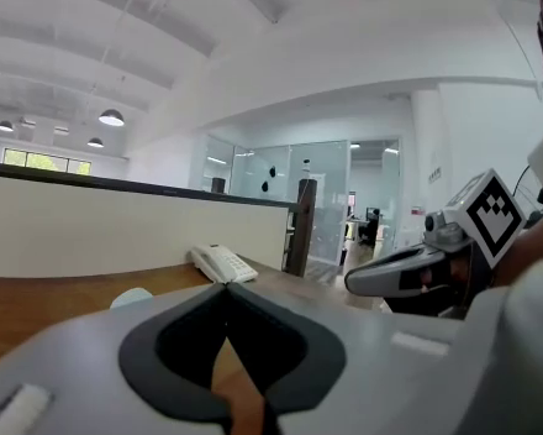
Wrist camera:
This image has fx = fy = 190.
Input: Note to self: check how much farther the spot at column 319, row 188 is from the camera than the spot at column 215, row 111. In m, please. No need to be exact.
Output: 1.3 m
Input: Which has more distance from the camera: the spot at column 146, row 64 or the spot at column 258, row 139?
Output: The spot at column 258, row 139
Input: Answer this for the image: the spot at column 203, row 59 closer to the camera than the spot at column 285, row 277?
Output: No
